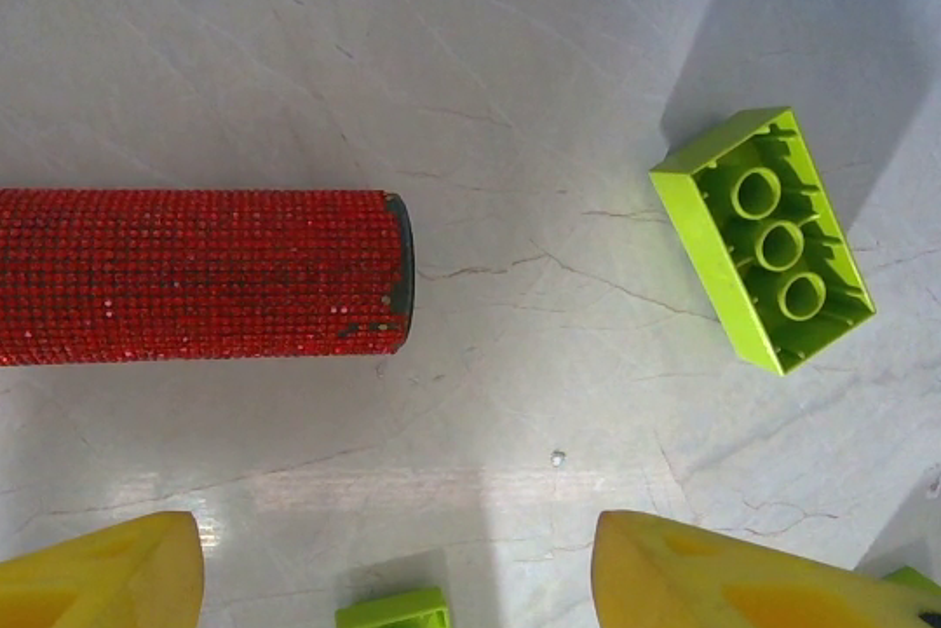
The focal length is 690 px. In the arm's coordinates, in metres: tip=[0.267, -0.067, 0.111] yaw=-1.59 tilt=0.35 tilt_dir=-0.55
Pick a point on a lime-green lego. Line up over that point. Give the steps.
Lime-green lego: pixel (743, 196)
Where the gripper would land: (329, 367)
Offset right in the picture ≈ 0.107 m
Offset up in the picture ≈ 0.045 m
Picture right, in the arm's axes = (cos(yaw), sin(yaw)) = (cos(-1.59), sin(-1.59)) = (-0.019, -1.000)
Picture up, in the arm's axes = (-sin(yaw), cos(yaw)) = (1.000, -0.019)
Move = offset right × picture right + offset up × picture up = 0.107 × (-0.019, -1.000) + 0.045 × (1.000, -0.019) = (0.043, -0.108) m
New position = tip + move = (0.267, -0.067) + (0.043, -0.108) = (0.310, -0.175) m
Distance to move = √(0.043² + (-0.108)²) = 0.116 m
Already lined up (within 0.02 m)? 0.116 ≥ 0.02, so no
